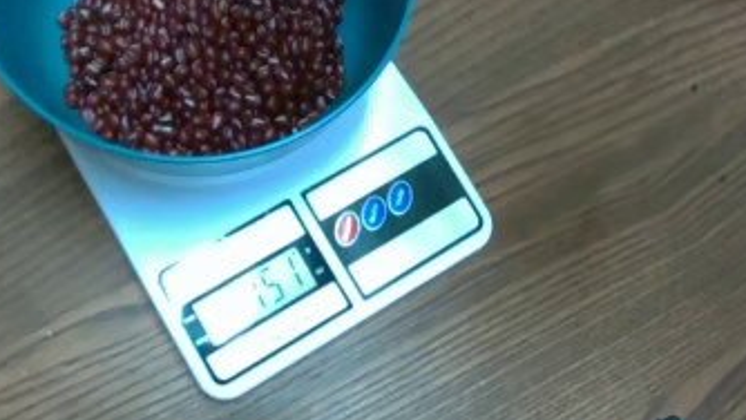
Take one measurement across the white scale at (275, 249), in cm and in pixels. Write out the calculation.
True span ≈ 15.1 cm
Edge pixels: (139, 274), (428, 113)
Apparent span = √((428 - 139)² + (274 - 113)²) = 331 px
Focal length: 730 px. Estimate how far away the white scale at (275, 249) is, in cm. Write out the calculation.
Distance = focal length × true span / apparent span = 730 × 15.1 / 331 = 33.3 cm
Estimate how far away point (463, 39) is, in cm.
37.9
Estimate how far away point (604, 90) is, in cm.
37.6
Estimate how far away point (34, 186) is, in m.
0.342
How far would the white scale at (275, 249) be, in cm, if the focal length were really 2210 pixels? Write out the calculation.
Distance = focal length × true span / apparent span = 2210 × 15.1 / 331 = 100.8 cm
